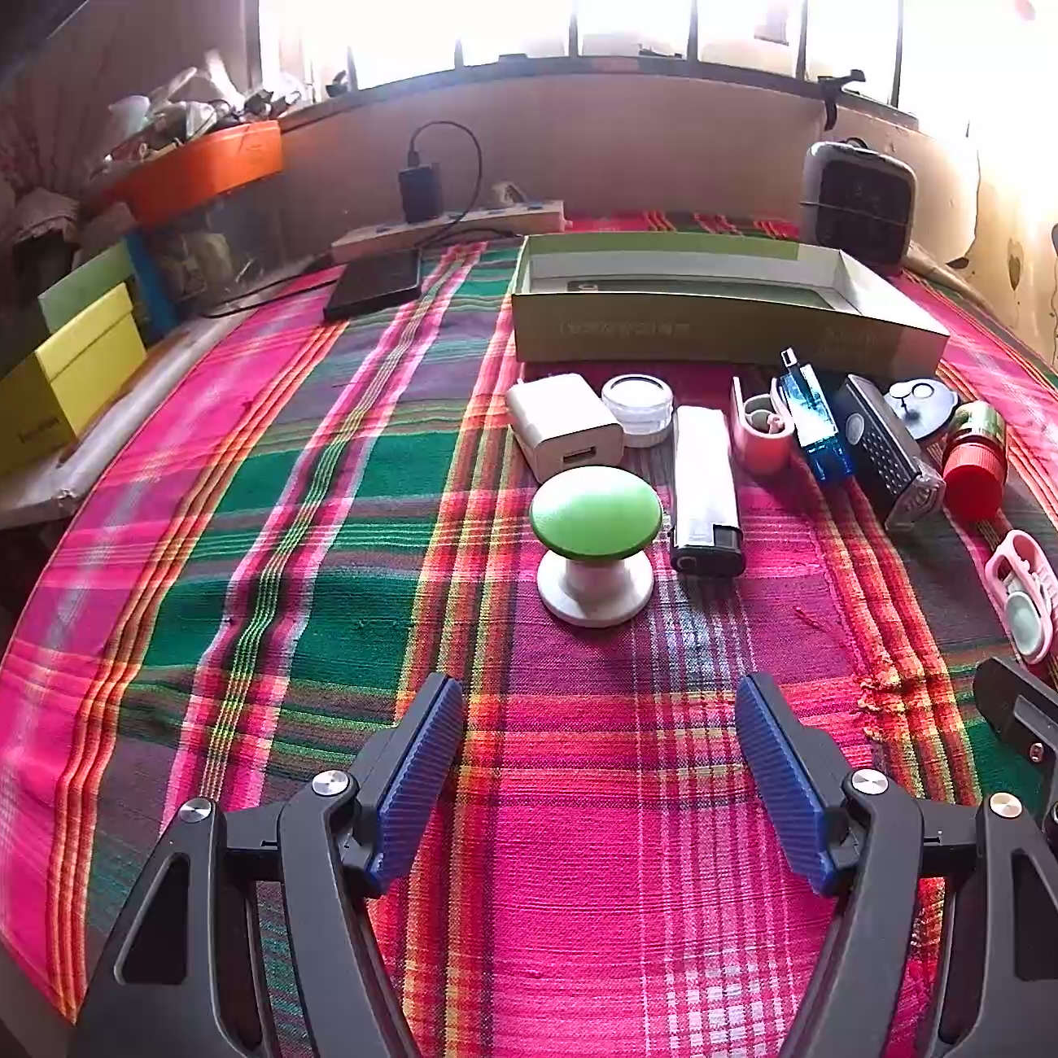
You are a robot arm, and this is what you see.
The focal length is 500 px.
From the camera's spot, on which side of the dark phone @ (383, 281) should I tell someone to look for the green-topped round button @ (591, 512), left or right?
Right
Would light from a torch held at the dark phone @ (383, 281) have to travel left or right across the picture to reach the green-topped round button @ (591, 512)?
Right
